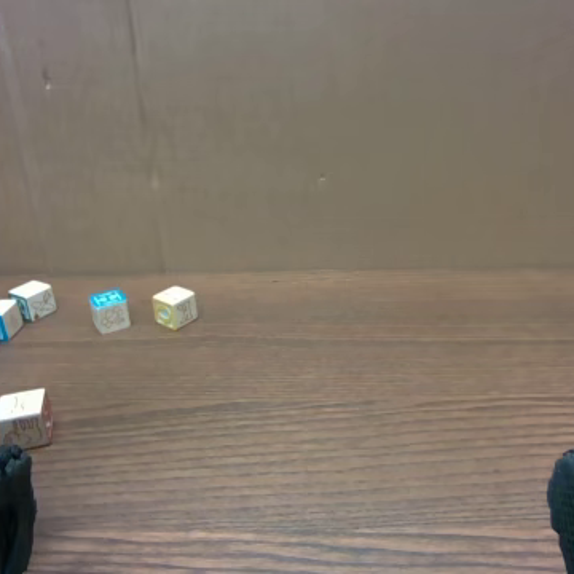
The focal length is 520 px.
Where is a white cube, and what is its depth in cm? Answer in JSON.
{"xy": [23, 416], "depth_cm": 34.9}
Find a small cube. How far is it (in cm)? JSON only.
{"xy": [174, 305], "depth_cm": 50.1}
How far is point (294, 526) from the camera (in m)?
0.299
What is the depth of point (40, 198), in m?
0.610
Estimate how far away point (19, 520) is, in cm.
8.8
